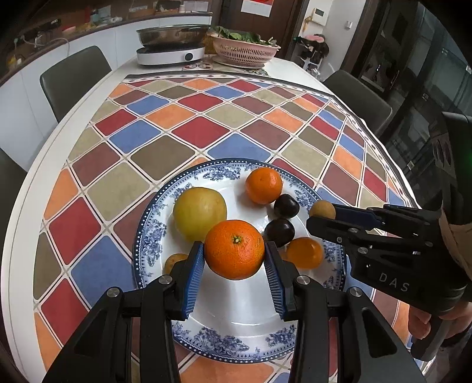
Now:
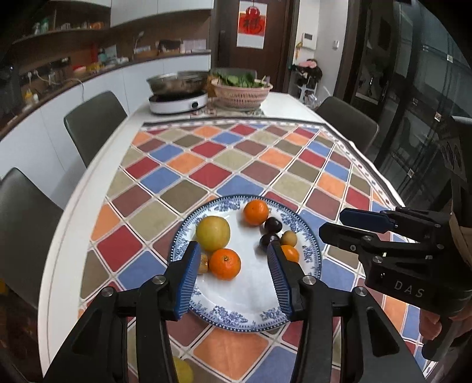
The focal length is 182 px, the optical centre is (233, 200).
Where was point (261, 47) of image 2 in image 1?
[267, 15]
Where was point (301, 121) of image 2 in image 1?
[308, 88]
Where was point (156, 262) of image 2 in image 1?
[118, 252]
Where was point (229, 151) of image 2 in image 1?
[227, 105]
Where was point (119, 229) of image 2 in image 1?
[76, 203]
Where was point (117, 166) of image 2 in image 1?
[87, 122]
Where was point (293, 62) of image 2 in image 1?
[300, 35]
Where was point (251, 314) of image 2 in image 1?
[253, 338]
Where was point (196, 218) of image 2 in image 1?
[176, 189]
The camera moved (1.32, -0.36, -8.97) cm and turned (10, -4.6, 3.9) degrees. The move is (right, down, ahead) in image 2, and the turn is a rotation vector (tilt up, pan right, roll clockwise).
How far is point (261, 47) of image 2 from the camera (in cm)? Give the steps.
In image 1: (267, 15)
Lens distortion: too large to triangulate
Depth by eye ≈ 158.1 cm
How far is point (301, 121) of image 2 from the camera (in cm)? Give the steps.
In image 1: (308, 88)
Lens distortion: too large to triangulate
Depth by eye ≈ 62.8 cm
